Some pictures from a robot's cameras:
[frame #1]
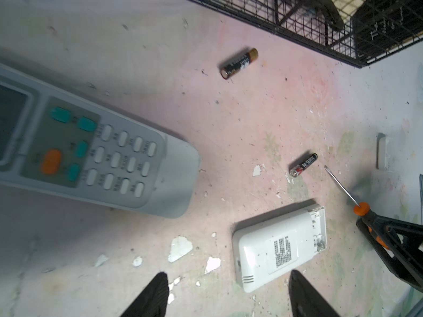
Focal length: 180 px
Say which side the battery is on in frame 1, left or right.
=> Right
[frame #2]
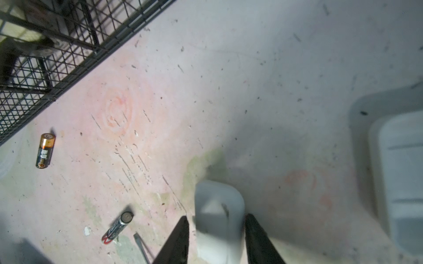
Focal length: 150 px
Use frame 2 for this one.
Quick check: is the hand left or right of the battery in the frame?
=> Right
